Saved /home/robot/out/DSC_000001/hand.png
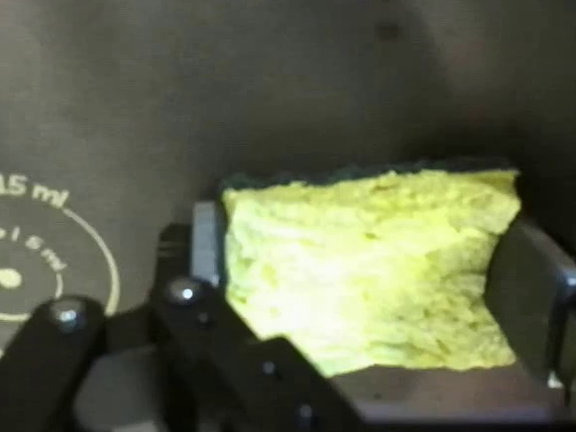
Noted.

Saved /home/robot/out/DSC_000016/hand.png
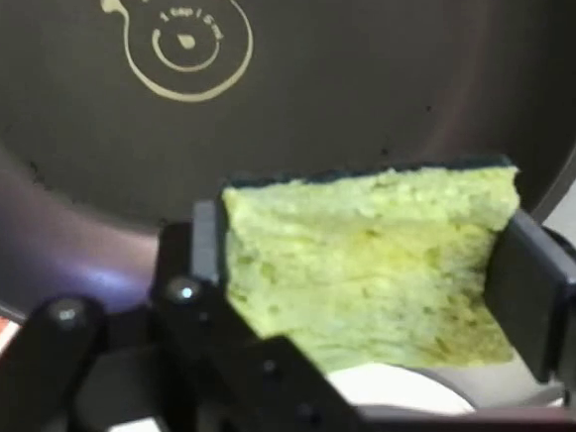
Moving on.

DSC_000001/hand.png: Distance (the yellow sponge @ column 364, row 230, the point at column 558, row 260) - 3.7 cm
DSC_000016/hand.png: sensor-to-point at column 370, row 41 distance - 31.3 cm
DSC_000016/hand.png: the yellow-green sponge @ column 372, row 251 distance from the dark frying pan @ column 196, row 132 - 19.7 cm
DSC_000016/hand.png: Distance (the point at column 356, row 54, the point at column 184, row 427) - 22.7 cm
